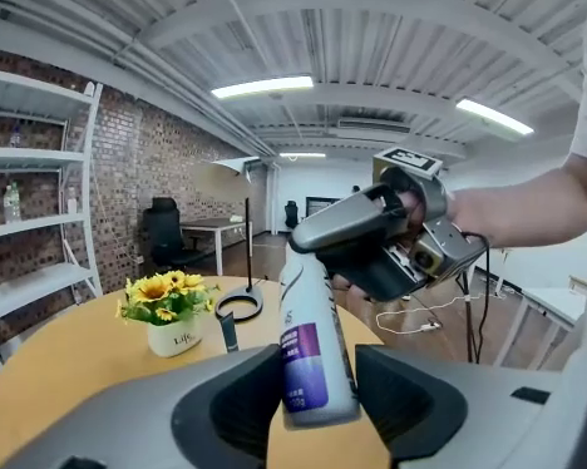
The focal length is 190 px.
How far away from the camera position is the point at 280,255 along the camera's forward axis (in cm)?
403.0

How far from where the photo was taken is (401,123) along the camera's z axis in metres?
3.030

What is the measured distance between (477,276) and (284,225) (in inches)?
205.50

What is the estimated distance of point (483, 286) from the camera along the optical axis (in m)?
2.367

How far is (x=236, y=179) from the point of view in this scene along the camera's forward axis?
1.414ft

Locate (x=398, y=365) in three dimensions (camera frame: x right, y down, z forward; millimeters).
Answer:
(40, 51, 57)

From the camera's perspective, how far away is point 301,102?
2601 mm

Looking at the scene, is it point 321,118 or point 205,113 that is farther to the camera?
point 321,118

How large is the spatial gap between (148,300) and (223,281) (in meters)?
0.466

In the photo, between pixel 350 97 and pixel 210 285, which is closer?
pixel 210 285

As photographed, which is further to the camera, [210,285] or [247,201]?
[210,285]

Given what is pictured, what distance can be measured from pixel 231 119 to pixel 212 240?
226.6 centimetres

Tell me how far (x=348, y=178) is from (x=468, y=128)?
10.882ft

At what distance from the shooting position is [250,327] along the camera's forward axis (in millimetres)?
473

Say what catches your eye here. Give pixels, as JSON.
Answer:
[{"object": "white spray bottle", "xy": [312, 353]}]

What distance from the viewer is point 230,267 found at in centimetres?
309.3

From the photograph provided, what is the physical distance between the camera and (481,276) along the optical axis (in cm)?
281.0

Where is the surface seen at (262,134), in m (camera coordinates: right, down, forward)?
(-0.785, -2.472, 4.454)
